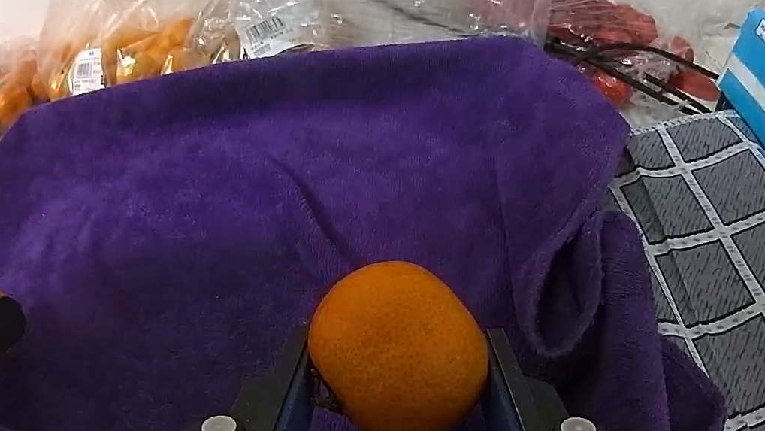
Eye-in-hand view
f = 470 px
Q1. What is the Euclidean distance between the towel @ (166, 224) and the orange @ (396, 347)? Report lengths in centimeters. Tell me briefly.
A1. Estimated: 14.9 centimetres.

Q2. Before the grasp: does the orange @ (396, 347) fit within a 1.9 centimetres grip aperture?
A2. No

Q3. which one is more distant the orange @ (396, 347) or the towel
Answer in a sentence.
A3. The towel is farther.

